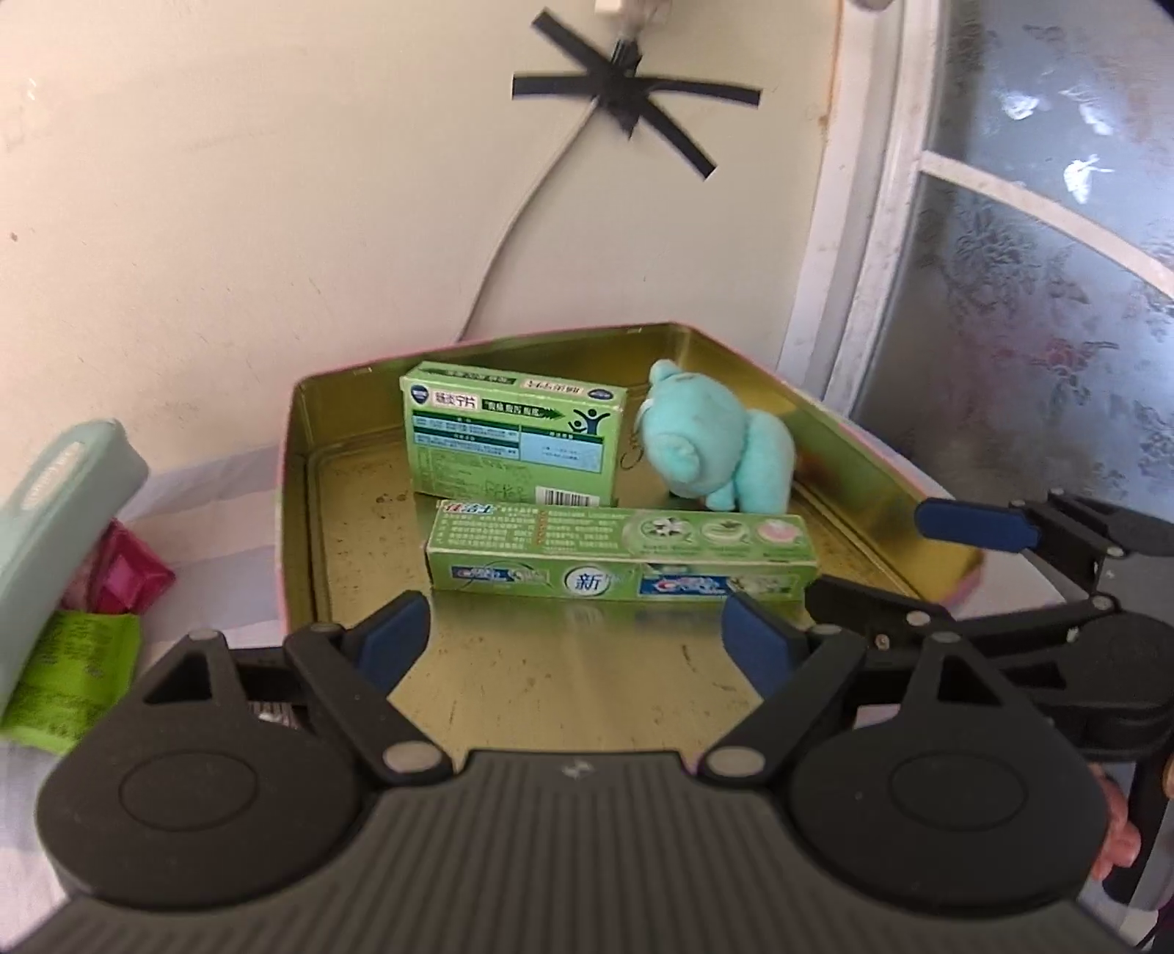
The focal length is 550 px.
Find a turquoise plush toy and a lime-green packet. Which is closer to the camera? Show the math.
Turquoise plush toy: pixel (715, 452), depth ~ 27.9 cm
Lime-green packet: pixel (483, 548), depth ~ 25.2 cm
Comparison: 25.2 < 27.9
Answer: lime-green packet
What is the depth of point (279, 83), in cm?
23.8
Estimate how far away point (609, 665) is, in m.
0.235
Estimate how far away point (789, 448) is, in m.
0.299
